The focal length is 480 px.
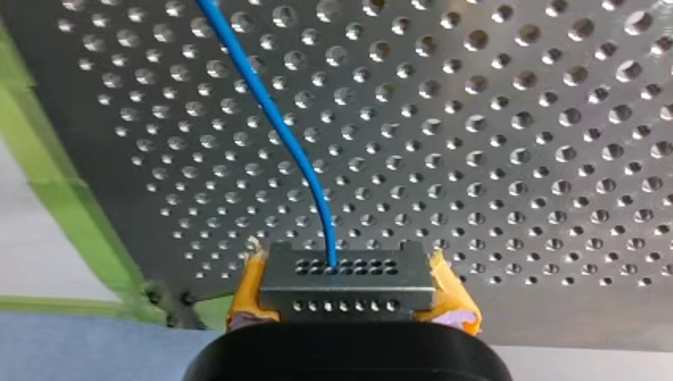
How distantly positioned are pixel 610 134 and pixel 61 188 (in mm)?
317

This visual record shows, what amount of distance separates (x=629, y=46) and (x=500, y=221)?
10.5 cm

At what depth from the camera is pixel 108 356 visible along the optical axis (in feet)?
1.54

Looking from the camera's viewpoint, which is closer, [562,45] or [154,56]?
[562,45]

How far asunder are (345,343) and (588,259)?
9.21 inches

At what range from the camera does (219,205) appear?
294 millimetres

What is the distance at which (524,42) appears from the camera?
199 mm

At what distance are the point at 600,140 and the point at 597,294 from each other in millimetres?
110

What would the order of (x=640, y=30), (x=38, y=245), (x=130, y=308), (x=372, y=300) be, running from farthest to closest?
(x=130, y=308) → (x=38, y=245) → (x=640, y=30) → (x=372, y=300)

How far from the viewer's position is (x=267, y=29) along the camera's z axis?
0.21 m

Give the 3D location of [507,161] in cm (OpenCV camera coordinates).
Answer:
(8.3, -2.1, 23.7)

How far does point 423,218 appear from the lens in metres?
0.27

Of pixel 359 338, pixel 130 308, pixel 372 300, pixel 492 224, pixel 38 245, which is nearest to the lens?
pixel 359 338

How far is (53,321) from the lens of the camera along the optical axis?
1.491ft

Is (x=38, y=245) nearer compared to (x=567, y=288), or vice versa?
(x=567, y=288)

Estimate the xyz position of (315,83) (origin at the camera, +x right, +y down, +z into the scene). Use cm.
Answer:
(-1.1, -5.8, 22.9)

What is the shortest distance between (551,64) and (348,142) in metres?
0.10

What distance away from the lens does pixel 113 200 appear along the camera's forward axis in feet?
1.02

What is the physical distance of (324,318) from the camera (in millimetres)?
114

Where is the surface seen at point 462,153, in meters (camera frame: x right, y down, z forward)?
(0.062, -0.025, 0.238)

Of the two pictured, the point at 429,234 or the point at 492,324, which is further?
the point at 492,324

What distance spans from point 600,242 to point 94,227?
319 mm

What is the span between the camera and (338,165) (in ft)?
0.84
